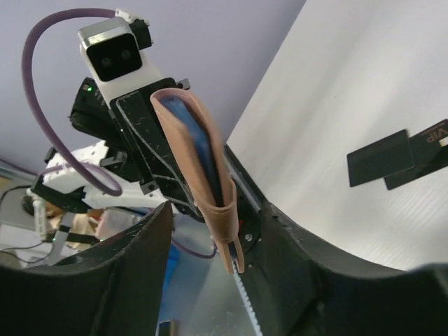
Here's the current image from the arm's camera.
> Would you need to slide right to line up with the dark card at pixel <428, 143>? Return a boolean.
True
